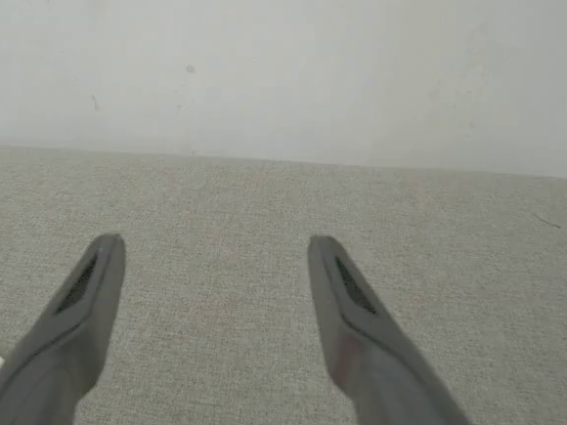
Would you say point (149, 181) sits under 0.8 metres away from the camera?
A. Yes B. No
A

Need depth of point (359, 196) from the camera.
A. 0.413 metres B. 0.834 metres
A

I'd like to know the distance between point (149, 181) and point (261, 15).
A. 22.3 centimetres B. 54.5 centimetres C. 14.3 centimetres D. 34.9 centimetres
A

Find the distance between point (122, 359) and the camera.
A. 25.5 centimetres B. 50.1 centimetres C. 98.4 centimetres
A

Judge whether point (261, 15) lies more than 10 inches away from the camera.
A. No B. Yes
B

